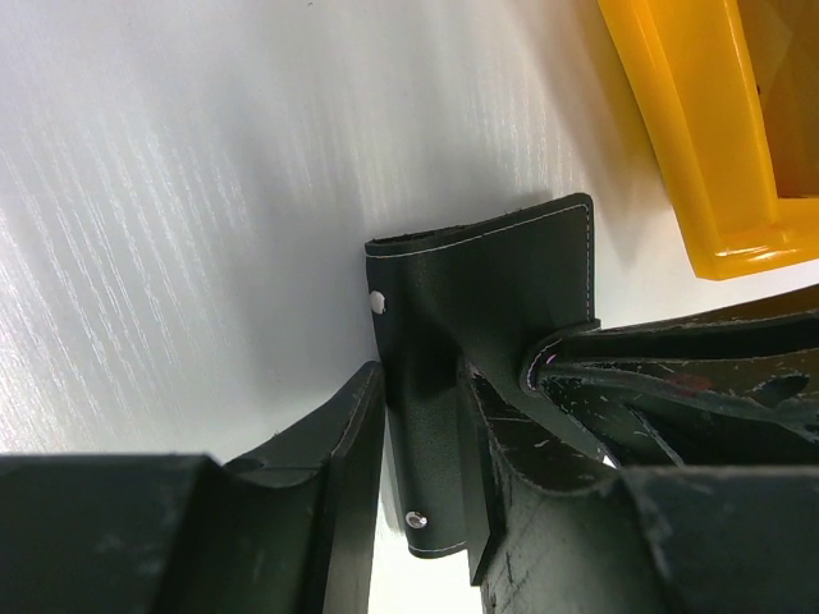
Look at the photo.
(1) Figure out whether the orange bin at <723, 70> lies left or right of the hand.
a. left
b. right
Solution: b. right
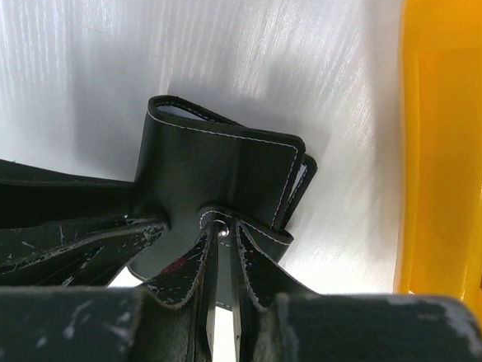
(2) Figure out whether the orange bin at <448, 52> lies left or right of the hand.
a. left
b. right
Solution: b. right
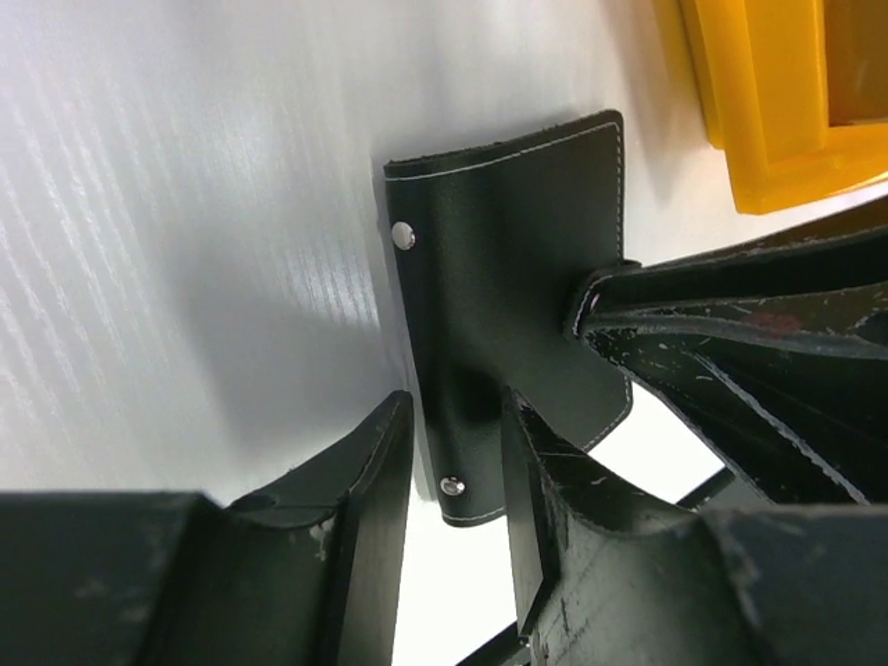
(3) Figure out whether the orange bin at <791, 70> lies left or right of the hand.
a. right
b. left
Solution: a. right
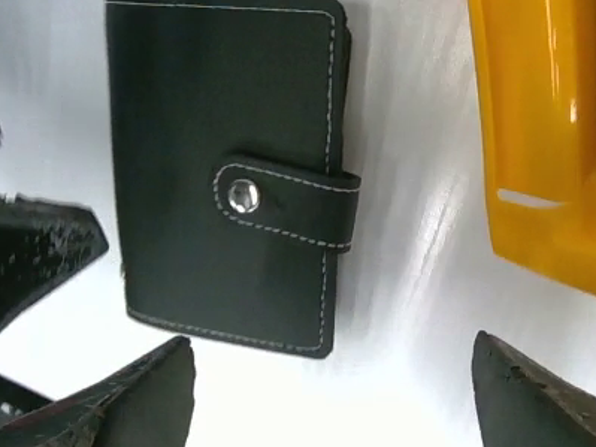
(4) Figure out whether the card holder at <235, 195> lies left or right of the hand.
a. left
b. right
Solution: a. left
